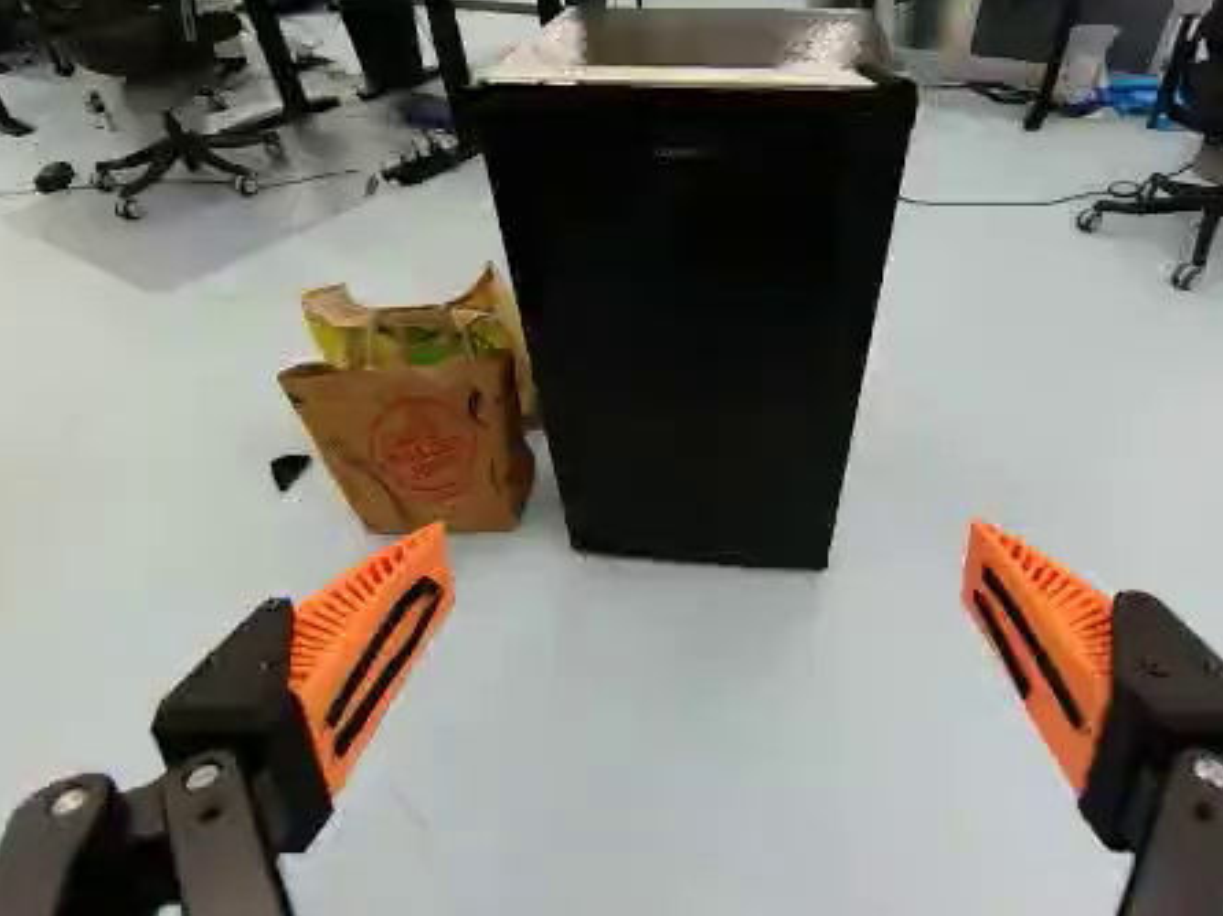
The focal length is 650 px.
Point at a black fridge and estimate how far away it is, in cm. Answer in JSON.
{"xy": [697, 300], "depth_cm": 78.2}
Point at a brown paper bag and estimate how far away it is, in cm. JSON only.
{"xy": [420, 434], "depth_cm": 109.8}
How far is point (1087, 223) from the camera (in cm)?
204.3
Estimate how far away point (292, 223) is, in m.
2.136
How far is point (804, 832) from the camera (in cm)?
82.3
